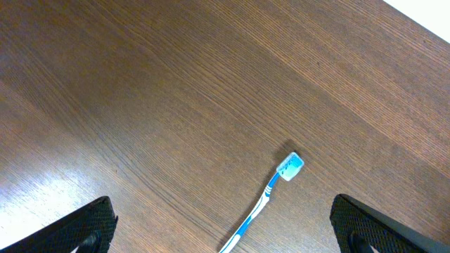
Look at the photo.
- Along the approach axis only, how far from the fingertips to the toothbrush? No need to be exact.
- Approx. 189 millimeters.
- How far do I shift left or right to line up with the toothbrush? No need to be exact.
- 89 millimeters right.
